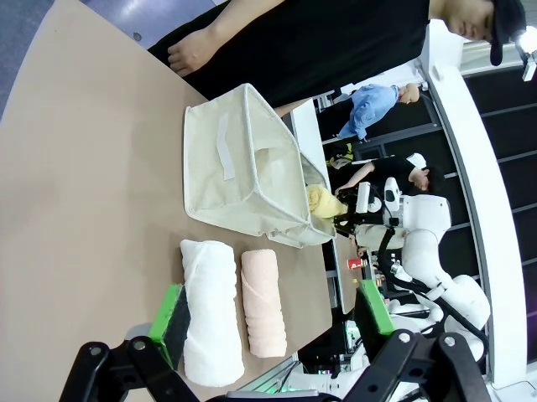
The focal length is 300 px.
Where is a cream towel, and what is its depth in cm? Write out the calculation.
Location: (262, 302)
Endpoints: (255, 249), (268, 357)
Span in the image = sqrt((268 - 255)^2 + (357 - 249)^2) = 109 px
Real span: about 21.2 cm
Distance from the camera = focal length * real span / span in the image = 300 * 21.2 / 109 = 58.3 cm
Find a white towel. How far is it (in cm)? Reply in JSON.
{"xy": [211, 311], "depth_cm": 38.8}
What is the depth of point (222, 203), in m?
0.475
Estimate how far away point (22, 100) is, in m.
0.238
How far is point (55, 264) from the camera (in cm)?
25.5
